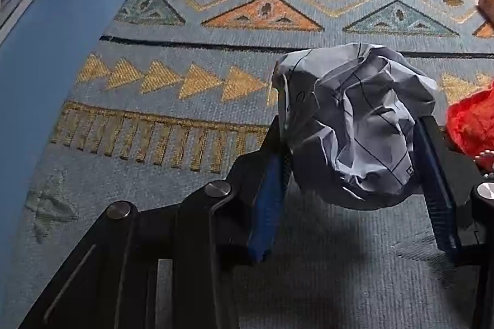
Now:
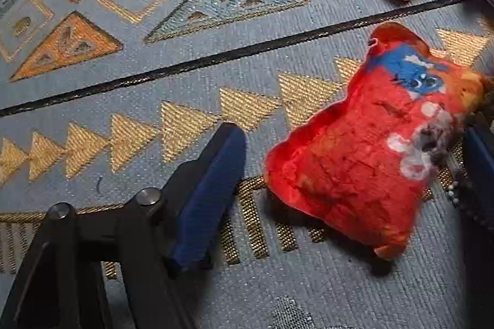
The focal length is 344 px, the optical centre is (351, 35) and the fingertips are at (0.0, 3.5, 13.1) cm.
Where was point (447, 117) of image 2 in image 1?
out of view
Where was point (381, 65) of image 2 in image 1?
out of view
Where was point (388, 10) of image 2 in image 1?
out of view
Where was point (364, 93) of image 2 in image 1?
out of view
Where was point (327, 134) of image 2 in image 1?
[478, 106]
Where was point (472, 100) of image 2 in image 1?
out of view
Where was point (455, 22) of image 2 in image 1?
out of view
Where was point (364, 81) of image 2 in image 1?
out of view
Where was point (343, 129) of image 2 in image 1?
[491, 103]
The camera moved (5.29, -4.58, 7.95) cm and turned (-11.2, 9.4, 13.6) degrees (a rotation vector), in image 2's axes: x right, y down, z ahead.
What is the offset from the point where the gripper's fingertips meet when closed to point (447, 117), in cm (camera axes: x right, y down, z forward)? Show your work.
In image 1: out of view, so can't triangulate
Estimated depth ≈ 11.2 cm
Right of the camera ≈ 3.3 cm
Down from the camera ≈ 2.8 cm
Offset = (right, down, depth) - fingertips = (3.3, 2.8, 11.2) - (0.0, 3.5, 13.1) = (3.3, -0.7, -1.9) cm
Is that point where the fingertips would close? maybe
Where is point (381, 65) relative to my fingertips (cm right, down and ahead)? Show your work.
In image 1: out of view, so can't triangulate
Estimated depth ≈ 12.8 cm
Right of the camera = (x - centre x) · depth / focal length = (381 - 351) · 12.8 / 344 = 1.1 cm
Down from the camera = (y - centre y) · depth / focal length = (65 - 35) · 12.8 / 344 = 1.1 cm
Offset = (right, down, depth) - fingertips = (1.1, 1.1, 12.8) - (0.0, 3.5, 13.1) = (1.1, -2.4, -0.3) cm
Is that point where the fingertips would close? no
